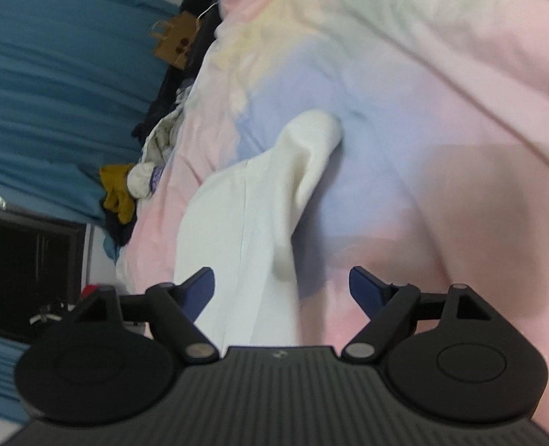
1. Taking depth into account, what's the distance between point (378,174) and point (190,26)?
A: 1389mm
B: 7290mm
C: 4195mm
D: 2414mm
A: 1389mm
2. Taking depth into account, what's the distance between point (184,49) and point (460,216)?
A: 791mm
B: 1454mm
B: 1454mm
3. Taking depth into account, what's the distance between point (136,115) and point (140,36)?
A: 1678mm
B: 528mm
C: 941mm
B: 528mm
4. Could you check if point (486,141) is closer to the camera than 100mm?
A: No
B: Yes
A: No
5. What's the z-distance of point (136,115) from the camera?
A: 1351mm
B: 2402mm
A: 1351mm
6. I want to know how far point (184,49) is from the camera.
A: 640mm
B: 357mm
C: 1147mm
C: 1147mm
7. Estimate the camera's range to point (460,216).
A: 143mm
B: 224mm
A: 143mm
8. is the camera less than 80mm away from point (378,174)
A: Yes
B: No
B: No
